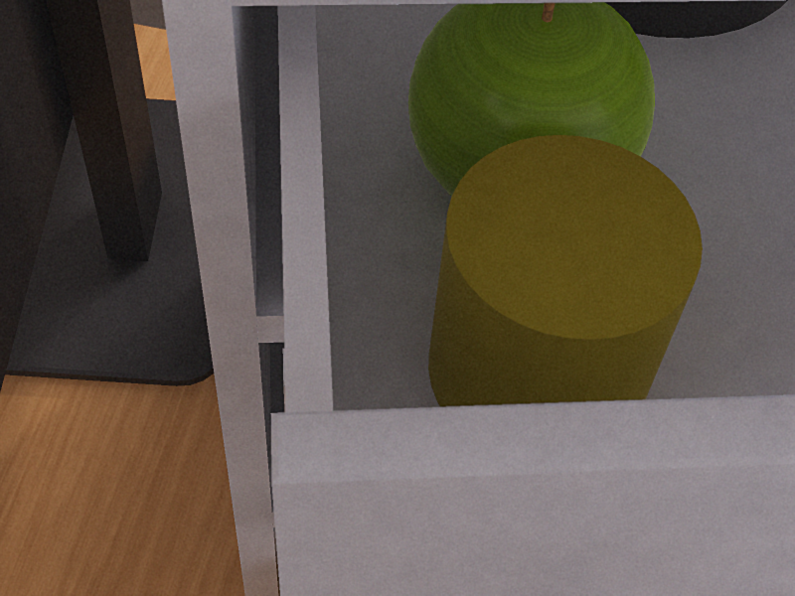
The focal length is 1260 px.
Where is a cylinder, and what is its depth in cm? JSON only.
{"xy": [559, 275], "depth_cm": 26.4}
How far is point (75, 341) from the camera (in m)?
0.741
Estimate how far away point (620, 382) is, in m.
0.274
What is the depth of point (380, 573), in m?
0.217
